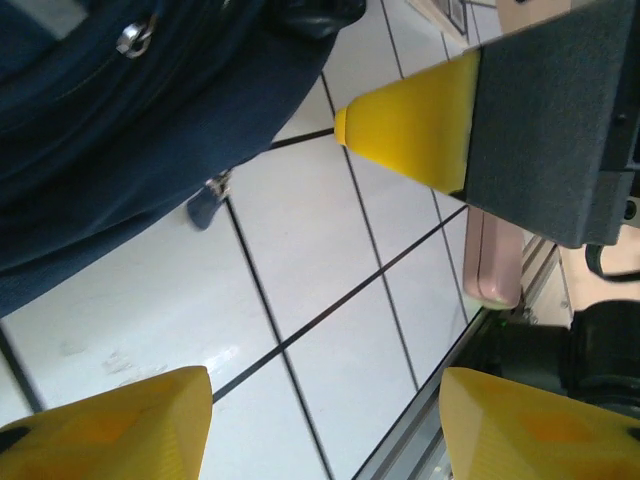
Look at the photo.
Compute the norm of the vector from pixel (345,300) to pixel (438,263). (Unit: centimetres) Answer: 12.4
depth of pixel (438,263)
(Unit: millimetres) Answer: 334
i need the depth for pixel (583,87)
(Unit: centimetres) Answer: 8.8
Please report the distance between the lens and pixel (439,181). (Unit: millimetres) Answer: 108
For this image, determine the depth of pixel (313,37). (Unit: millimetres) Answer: 152
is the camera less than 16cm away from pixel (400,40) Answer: No.
